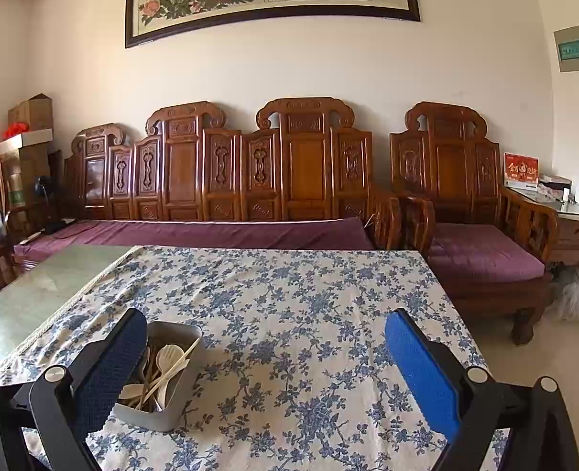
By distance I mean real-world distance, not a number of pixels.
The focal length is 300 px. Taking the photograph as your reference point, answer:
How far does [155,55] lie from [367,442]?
2.024 m

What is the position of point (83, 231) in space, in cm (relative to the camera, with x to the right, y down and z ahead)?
(-124.8, -2.0, 148.0)

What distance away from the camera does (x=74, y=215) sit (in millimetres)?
1721

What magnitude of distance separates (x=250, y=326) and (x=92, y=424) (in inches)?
21.68

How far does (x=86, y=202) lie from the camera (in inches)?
67.37

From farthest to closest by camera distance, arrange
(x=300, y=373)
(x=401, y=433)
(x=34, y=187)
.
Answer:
(x=34, y=187), (x=300, y=373), (x=401, y=433)

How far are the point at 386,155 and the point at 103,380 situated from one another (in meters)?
1.644

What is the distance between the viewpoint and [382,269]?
0.806 m

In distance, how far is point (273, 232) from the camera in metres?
1.388

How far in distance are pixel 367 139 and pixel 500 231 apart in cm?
87.8

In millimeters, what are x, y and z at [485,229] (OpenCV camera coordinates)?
(1041, -27, 1310)

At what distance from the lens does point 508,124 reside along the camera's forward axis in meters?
1.337

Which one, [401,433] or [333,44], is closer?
[401,433]

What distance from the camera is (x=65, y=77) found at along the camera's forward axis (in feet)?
4.938

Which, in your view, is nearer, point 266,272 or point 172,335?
point 172,335

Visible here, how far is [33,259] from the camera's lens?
1.225m

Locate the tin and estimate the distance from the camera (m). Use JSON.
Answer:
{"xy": [168, 410], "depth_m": 0.334}

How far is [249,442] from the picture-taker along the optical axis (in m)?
0.339
